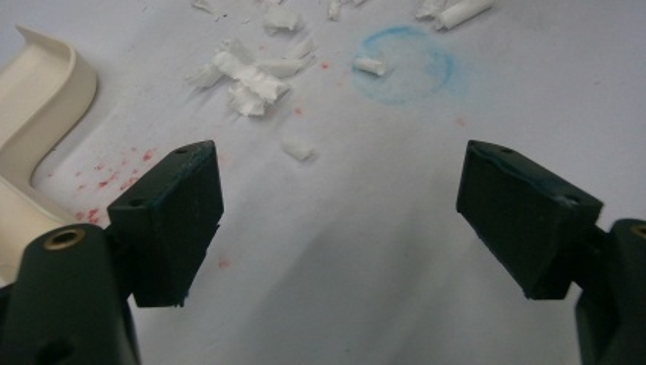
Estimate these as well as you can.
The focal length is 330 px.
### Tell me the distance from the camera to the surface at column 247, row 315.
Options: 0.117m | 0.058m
0.117m

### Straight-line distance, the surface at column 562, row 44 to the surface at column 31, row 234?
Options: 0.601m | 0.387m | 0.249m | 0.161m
0.249m

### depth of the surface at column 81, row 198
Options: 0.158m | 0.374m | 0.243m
0.158m

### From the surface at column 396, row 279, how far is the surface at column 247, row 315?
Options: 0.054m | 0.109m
0.054m

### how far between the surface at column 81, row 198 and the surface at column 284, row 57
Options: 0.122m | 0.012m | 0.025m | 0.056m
0.122m

